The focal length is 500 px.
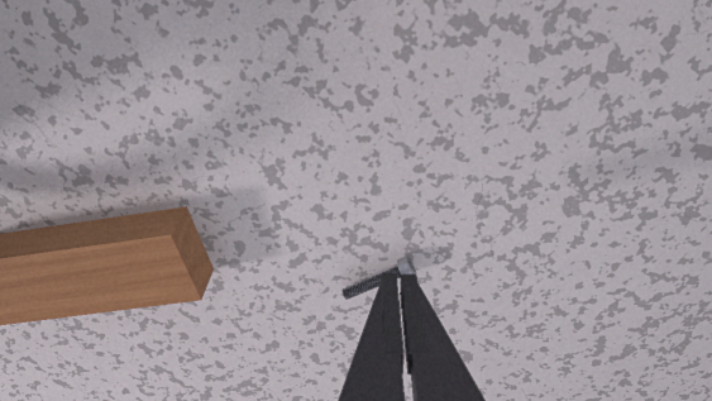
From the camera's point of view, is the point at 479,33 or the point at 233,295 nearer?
the point at 479,33

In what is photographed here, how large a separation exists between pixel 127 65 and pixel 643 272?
0.21 meters

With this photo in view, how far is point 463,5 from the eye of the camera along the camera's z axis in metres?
0.15

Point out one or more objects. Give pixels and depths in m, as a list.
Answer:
- bolt (371, 282): 0.199 m
- block (87, 267): 0.182 m

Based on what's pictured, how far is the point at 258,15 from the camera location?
0.15 m

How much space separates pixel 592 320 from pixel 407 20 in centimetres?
15.3

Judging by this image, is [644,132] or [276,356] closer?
[644,132]

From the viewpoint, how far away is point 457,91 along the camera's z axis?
0.16 metres

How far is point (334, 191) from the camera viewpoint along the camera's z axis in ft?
0.60

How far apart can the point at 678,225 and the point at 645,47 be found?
0.07m

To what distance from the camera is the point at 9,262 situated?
18.2cm

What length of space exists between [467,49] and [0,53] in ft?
0.48

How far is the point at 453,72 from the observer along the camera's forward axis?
15.9 cm

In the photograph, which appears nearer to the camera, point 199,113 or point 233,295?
point 199,113

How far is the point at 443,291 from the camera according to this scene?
0.686 feet

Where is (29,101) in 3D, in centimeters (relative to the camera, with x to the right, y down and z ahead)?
(-10.9, -3.3, 16.8)

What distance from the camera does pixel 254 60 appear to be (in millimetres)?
159

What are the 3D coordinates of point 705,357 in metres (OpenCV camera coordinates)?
(0.162, 0.073, 0.227)
